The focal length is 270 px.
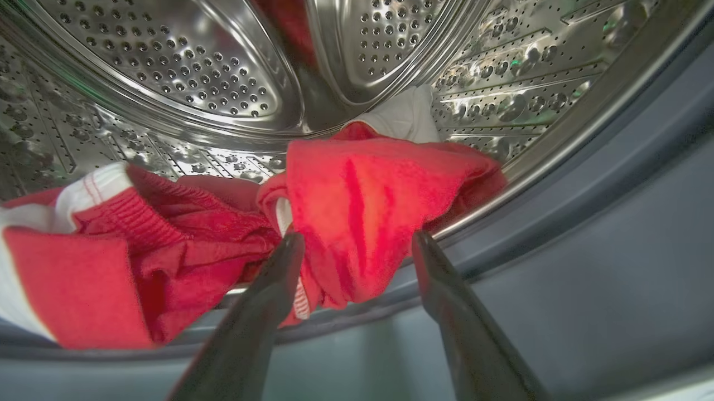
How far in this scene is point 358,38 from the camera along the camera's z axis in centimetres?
31.3

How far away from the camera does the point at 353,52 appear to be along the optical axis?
0.323 m

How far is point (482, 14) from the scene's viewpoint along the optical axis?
0.279 metres

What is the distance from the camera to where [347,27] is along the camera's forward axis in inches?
11.80
